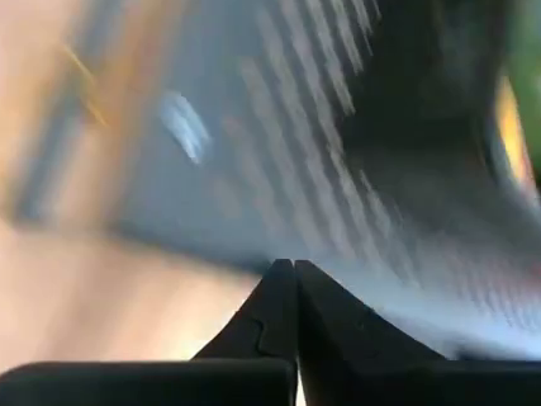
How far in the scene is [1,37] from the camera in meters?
0.196

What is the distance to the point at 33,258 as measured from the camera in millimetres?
206

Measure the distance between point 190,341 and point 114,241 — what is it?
8.3 cm

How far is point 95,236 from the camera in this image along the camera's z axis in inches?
8.88

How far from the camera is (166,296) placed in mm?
253

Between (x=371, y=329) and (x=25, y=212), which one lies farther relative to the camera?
(x=25, y=212)

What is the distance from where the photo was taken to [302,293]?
0.281 ft

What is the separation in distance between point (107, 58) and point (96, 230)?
9.7cm

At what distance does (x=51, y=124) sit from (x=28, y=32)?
4.7 centimetres

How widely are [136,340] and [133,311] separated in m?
0.018

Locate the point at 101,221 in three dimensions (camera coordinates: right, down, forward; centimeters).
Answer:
(-9.4, 1.0, 22.7)

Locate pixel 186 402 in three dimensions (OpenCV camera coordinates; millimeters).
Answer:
(-7, 17, 35)

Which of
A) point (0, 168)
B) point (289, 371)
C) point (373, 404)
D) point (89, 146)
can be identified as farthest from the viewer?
point (89, 146)

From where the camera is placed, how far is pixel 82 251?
22.2 centimetres

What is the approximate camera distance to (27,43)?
8.02 inches

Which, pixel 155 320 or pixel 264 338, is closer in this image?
pixel 264 338

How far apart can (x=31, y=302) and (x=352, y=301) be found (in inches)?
7.45

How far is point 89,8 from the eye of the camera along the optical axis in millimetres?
224

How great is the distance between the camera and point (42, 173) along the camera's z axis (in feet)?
0.683

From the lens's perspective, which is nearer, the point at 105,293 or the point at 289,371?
the point at 289,371

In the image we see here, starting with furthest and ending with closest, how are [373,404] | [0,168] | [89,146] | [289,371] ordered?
[89,146] → [0,168] → [373,404] → [289,371]

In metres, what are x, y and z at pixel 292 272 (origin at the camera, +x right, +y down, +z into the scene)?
(0.005, 0.016, 0.097)

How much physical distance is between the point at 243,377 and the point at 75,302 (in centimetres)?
21.6
